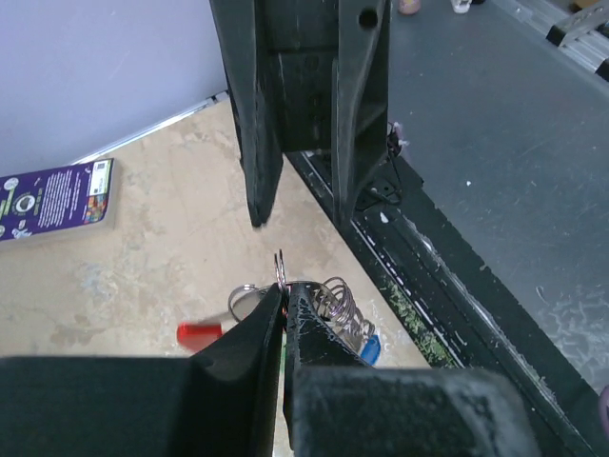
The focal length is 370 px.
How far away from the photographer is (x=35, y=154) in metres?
0.641

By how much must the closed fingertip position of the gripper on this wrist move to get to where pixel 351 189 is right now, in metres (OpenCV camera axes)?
(0.023, -0.040, -0.017)

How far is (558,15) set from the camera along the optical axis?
2.275ft

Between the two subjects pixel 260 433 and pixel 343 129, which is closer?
pixel 260 433

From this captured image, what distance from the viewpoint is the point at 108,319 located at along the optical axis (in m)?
0.502

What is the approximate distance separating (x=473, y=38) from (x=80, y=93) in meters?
0.706

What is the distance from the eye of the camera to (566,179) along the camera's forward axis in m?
0.542

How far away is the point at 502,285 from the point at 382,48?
414 mm

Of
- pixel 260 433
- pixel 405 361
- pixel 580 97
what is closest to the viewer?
pixel 260 433

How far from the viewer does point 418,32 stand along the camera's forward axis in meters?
0.712

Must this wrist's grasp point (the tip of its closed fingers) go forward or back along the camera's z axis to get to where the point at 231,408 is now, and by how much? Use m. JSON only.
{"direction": "back", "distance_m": 0.101}

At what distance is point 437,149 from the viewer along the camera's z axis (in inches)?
23.01

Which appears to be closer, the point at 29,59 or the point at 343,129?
the point at 343,129

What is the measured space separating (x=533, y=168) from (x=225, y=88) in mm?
566

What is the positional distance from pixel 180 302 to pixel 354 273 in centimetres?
24.2

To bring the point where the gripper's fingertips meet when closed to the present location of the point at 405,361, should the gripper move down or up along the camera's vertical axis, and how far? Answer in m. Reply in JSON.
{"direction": "down", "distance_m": 0.133}

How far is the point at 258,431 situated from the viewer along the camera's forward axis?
5.8 cm

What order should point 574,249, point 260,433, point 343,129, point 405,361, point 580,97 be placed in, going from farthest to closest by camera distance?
1. point 580,97
2. point 574,249
3. point 405,361
4. point 343,129
5. point 260,433

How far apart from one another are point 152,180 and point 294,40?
1.657 feet

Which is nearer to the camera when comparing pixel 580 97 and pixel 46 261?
pixel 46 261

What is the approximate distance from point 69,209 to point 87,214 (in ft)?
0.107

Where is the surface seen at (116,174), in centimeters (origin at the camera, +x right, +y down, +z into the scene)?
(-31.8, -9.4, 60.7)

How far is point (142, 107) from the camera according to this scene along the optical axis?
0.673 m

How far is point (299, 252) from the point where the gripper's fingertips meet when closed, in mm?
381

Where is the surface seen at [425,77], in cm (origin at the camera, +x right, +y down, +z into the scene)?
(20.8, -27.5, 65.6)

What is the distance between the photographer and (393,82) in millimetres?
657

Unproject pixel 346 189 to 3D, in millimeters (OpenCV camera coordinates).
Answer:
(13, -14, 129)
